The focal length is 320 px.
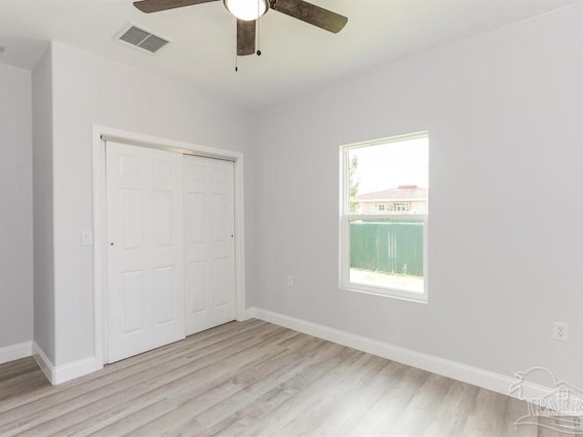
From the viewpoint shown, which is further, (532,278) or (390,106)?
(390,106)

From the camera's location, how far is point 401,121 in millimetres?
2895

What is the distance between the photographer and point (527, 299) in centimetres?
230

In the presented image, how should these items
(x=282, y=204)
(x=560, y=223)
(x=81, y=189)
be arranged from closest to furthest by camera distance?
(x=560, y=223) < (x=81, y=189) < (x=282, y=204)

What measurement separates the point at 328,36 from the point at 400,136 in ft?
3.51

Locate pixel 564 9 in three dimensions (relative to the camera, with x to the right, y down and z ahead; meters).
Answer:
(1.82, -1.40, 2.13)

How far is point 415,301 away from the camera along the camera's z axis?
2.86 m

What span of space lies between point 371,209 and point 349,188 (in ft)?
1.13

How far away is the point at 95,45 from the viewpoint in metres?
2.64

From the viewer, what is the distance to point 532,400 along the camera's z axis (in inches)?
88.6

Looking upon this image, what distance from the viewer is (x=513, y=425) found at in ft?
6.61

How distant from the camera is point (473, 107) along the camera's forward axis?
2514mm

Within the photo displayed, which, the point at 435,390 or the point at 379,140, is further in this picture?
the point at 379,140

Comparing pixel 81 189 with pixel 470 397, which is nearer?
pixel 470 397

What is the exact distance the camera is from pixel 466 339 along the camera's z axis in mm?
2558

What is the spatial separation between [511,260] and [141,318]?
3248 millimetres

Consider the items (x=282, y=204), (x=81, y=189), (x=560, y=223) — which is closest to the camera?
(x=560, y=223)

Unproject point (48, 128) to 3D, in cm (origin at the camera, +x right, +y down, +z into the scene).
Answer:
(-199, -74, 267)

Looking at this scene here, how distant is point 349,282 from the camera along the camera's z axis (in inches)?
134

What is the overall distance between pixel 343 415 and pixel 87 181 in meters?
2.72

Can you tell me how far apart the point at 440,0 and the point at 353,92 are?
3.96 ft

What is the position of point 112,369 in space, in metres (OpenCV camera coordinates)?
(-1.54, 1.31, 2.81)

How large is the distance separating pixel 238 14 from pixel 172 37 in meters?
1.11
